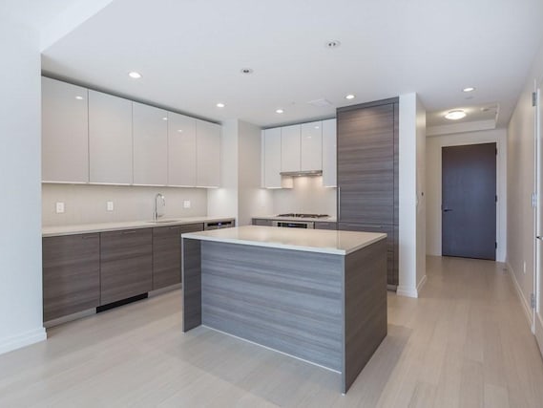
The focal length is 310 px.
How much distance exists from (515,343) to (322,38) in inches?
112

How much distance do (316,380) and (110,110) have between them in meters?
3.41

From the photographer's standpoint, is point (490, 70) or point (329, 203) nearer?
point (490, 70)

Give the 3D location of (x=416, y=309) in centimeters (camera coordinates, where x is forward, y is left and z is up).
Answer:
(323, -154, -111)

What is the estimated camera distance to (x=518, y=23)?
2084 millimetres

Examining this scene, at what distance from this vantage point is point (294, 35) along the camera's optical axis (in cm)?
227

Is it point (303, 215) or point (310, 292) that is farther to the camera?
point (303, 215)

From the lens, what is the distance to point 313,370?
83.7 inches

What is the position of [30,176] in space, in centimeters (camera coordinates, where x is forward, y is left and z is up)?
(255, 195, 22)

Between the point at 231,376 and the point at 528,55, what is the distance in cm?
348

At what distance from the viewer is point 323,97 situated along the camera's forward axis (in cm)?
375

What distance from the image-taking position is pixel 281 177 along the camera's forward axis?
515 cm

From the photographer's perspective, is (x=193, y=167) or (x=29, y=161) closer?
(x=29, y=161)

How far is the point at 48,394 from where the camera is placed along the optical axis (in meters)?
1.91

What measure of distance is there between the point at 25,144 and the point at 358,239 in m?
2.73

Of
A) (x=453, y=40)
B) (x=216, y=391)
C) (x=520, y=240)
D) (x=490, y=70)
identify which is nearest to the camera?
(x=216, y=391)

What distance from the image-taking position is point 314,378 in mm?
2024

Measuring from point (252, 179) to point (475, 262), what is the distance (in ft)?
13.8

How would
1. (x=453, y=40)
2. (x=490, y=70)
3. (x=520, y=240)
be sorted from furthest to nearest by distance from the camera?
(x=520, y=240), (x=490, y=70), (x=453, y=40)

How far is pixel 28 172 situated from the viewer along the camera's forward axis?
254 centimetres

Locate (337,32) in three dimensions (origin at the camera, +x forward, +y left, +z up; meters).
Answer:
(2.23, -0.48, 1.24)

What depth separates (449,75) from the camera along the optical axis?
2.99 metres

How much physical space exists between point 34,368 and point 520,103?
17.2 feet
